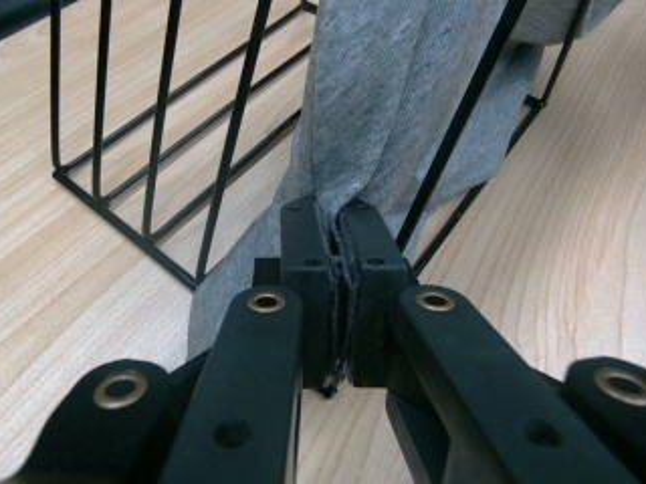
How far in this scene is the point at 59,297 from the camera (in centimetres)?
16.6

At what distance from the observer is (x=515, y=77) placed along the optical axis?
0.682 ft

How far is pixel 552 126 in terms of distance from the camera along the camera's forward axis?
23.5 centimetres

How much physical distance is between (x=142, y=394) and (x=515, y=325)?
0.492ft

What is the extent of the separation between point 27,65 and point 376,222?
0.829 ft

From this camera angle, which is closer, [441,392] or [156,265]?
[441,392]

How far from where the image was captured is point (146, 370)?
0.06 metres

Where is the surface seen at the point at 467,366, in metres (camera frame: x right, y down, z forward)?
(0.020, 0.017, 0.062)

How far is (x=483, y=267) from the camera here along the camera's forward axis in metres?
0.18

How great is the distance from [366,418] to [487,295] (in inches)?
2.74

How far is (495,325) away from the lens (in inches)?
6.70

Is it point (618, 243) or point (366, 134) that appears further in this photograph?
point (618, 243)

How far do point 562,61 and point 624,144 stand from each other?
55 millimetres

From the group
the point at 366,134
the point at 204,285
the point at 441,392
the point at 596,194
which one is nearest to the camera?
the point at 441,392

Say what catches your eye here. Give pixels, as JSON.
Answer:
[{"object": "rack wires", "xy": [158, 111]}, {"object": "grey cloth", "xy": [402, 91]}]

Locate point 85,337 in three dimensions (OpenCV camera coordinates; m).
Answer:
(-0.089, 0.036, 0.158)

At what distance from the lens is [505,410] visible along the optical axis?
5.5cm

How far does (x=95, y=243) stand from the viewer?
181 millimetres
